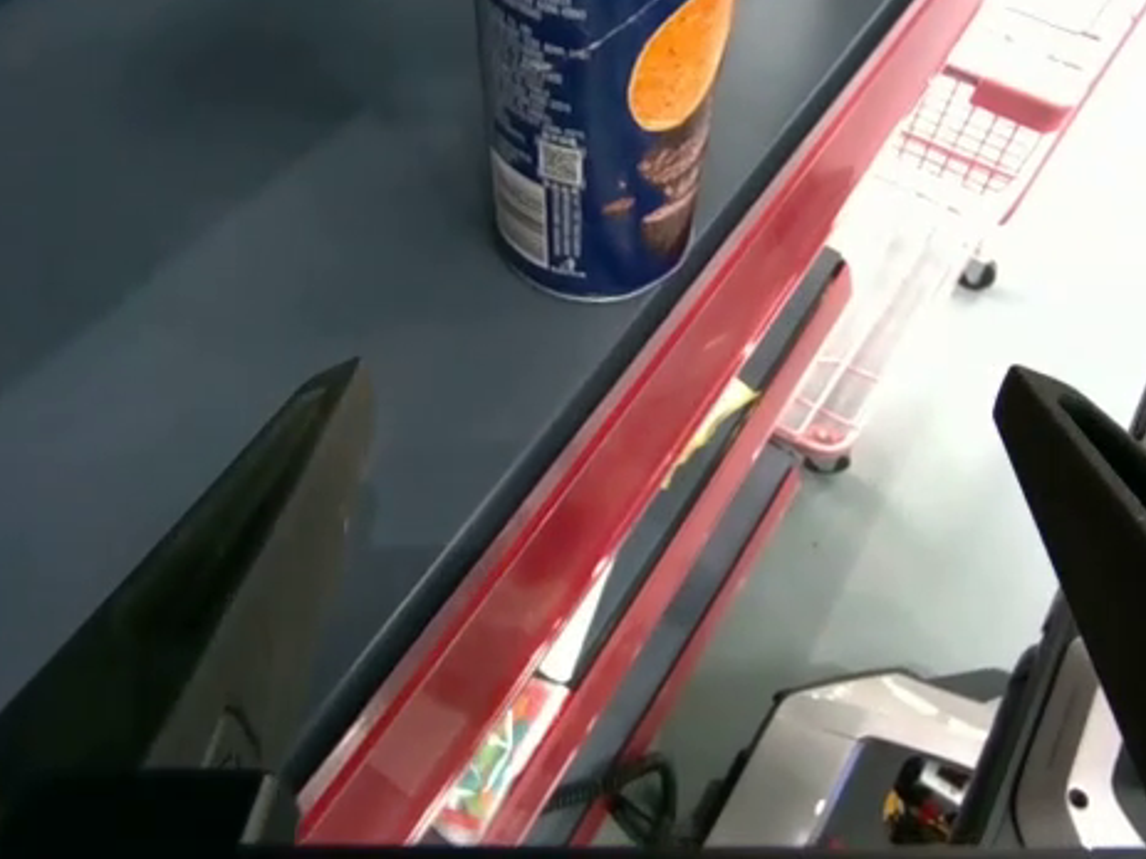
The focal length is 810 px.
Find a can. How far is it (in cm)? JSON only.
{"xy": [607, 38], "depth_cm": 19.4}
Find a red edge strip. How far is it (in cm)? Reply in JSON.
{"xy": [397, 761], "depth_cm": 20.2}
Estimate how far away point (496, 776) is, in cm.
56.5
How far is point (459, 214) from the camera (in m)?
0.276
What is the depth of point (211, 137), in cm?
29.0
